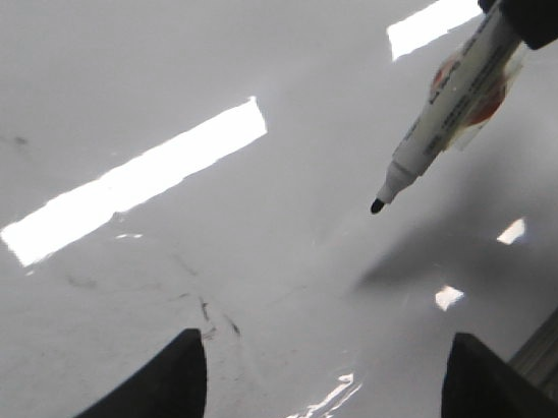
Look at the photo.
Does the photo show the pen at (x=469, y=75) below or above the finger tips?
Above
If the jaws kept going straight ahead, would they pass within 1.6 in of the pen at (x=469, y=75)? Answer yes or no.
No
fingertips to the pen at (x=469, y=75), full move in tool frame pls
Right: 2.2 in, up: 2.3 in and forward: 4.1 in
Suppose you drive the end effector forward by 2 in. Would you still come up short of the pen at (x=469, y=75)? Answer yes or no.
Yes
